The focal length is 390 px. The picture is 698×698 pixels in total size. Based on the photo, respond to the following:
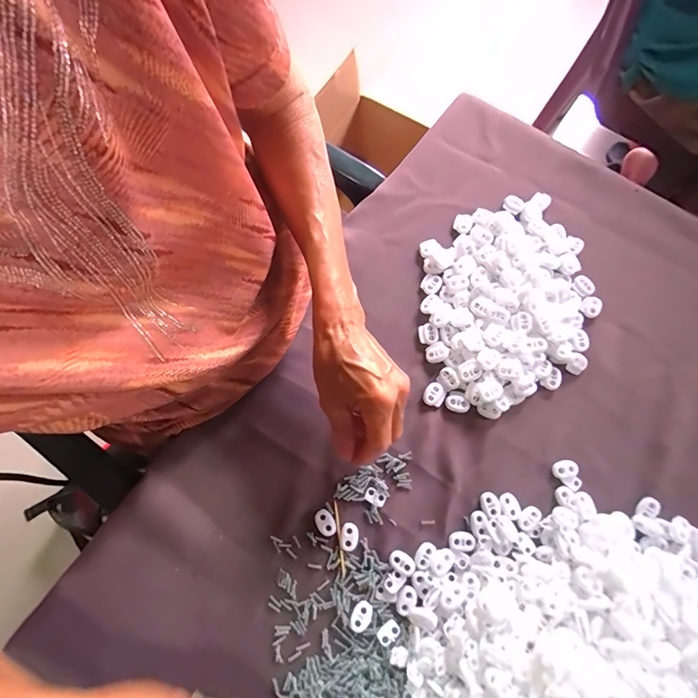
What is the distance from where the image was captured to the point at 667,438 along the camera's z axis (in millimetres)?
358

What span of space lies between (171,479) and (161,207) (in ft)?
0.826

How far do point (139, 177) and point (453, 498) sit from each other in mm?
334

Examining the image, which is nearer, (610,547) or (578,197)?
(610,547)

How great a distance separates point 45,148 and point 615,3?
0.948m

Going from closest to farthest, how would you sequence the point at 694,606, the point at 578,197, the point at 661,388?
the point at 694,606, the point at 661,388, the point at 578,197

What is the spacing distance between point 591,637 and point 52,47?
0.465 m

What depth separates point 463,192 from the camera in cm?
43.2

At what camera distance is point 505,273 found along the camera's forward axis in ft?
1.276

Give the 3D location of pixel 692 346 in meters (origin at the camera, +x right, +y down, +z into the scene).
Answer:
(0.331, -0.002, 0.374)

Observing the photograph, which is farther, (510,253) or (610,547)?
(510,253)

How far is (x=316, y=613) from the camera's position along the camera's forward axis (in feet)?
1.072

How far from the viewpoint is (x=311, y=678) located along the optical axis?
31.4cm

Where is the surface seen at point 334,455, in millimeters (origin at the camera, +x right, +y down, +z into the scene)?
(-13, 100, 363)

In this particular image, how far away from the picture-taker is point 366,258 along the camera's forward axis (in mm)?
410

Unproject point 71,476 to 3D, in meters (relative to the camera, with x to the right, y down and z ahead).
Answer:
(-0.267, 0.122, 0.373)

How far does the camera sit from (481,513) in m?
0.343

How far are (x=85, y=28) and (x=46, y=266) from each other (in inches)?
4.11

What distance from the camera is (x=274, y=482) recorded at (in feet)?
1.170

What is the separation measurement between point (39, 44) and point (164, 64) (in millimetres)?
48

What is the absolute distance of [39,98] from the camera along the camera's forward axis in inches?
5.85

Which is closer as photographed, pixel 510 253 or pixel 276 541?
pixel 276 541

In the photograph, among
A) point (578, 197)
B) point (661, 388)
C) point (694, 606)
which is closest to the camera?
point (694, 606)
